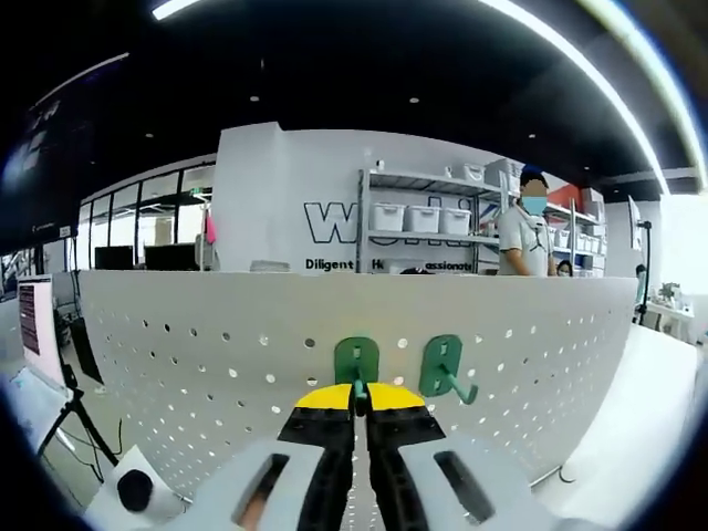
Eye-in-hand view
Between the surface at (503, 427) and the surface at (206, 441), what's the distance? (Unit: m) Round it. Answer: I get 0.3 m.
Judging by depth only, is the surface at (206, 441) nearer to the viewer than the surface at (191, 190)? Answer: Yes
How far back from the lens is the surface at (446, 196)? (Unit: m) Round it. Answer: Maybe 2.6 m.
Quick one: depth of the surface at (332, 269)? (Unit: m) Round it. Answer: The camera is 2.6 m from the surface at (332, 269).
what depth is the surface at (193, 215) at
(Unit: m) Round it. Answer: 2.8 m from the camera.
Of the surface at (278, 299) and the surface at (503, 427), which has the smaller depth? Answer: The surface at (278, 299) is closer.
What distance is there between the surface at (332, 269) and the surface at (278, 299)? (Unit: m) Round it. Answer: Looks like 2.5 m.
